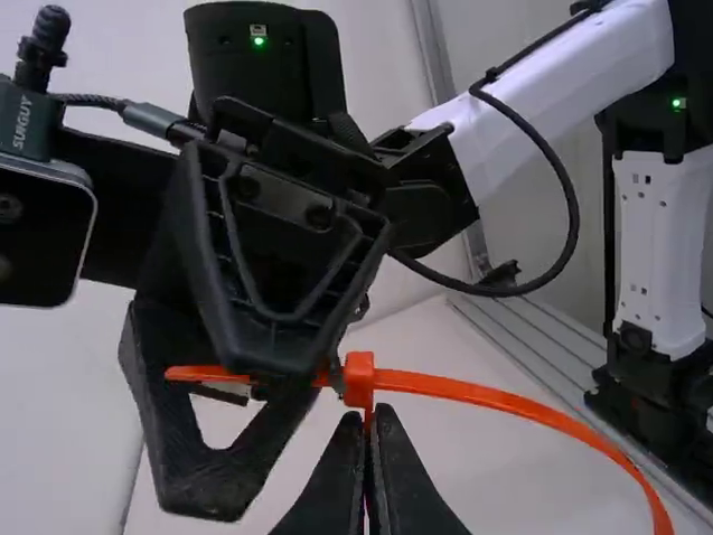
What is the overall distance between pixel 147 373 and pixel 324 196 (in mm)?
65

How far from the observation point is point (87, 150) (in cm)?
13.2

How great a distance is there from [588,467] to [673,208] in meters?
0.34

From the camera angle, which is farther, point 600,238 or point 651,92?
point 600,238

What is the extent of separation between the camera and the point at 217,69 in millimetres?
189

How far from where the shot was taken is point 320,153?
0.14 meters

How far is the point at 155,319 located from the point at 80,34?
2.428 feet

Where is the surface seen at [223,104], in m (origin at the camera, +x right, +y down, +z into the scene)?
(-0.042, -0.051, 0.138)

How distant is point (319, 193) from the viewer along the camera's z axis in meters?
0.13

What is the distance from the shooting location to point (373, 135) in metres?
0.83

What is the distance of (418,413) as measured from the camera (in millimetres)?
688

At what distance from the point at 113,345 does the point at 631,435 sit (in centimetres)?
86.0

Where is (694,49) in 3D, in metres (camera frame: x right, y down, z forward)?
(0.219, -0.141, 0.277)

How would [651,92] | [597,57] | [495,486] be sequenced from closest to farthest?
[597,57] < [651,92] < [495,486]

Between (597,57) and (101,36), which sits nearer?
(597,57)

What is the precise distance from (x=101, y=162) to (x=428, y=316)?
2.738 feet

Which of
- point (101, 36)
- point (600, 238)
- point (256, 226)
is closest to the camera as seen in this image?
point (256, 226)

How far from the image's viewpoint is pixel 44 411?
2.092 feet

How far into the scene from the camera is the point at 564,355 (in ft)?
2.15

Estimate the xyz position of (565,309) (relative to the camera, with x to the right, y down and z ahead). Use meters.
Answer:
(0.538, 0.108, 1.104)

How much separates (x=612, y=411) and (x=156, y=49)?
2.742 ft

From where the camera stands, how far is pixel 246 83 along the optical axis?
0.19 m
